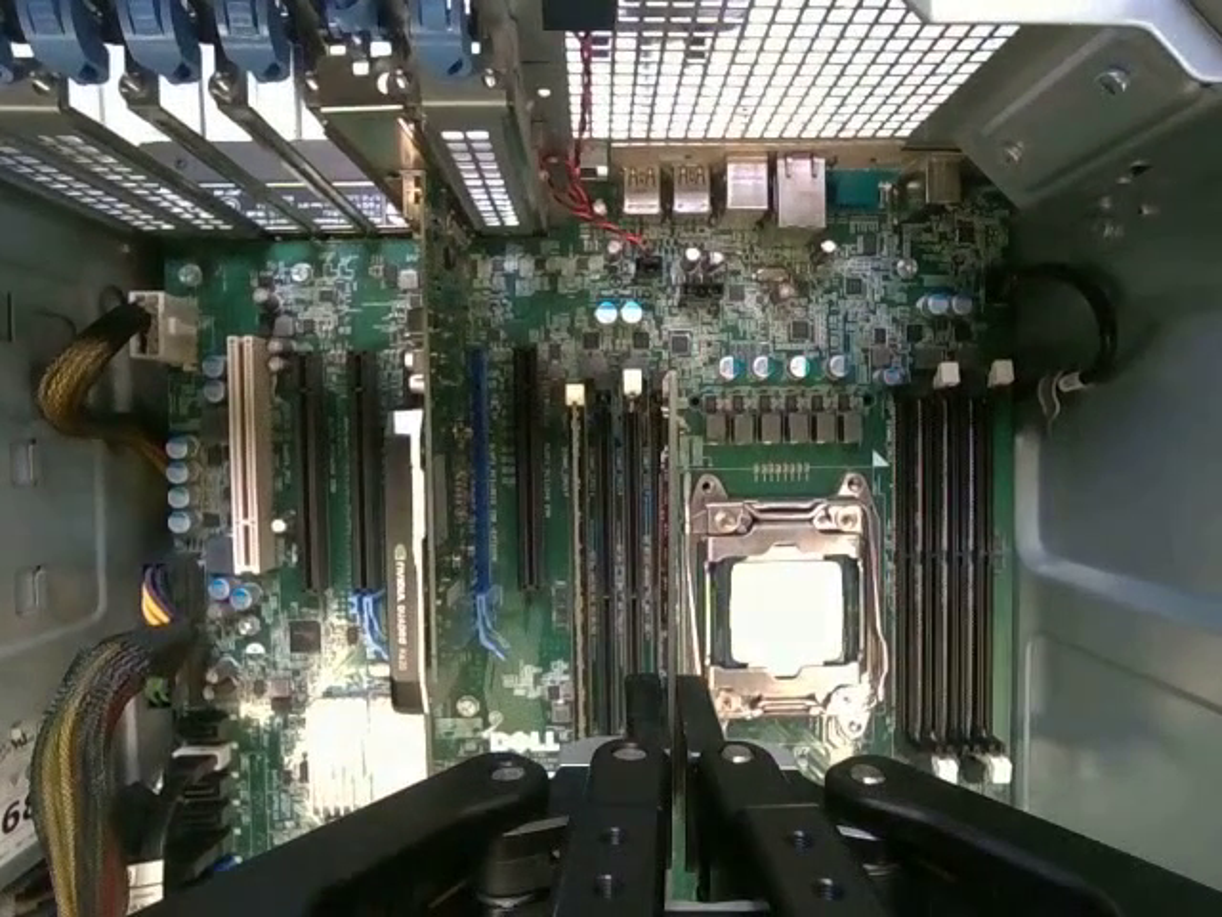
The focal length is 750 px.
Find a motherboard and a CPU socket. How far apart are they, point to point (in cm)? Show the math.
Motherboard: at (489, 478), depth ≈ 28.5 cm
CPU socket: at (783, 572), depth ≈ 28.2 cm
Difference in the image plane ≈ 11.6 cm
Depth difference = 28.5 - 28.2 = 0.3 cm
Distance = √(difference in the image plane² + depth difference²) = √(11.6² + 0.3²) = 11.6 cm
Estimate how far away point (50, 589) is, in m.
0.231
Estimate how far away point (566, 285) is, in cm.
28.4
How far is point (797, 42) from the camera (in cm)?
18.4
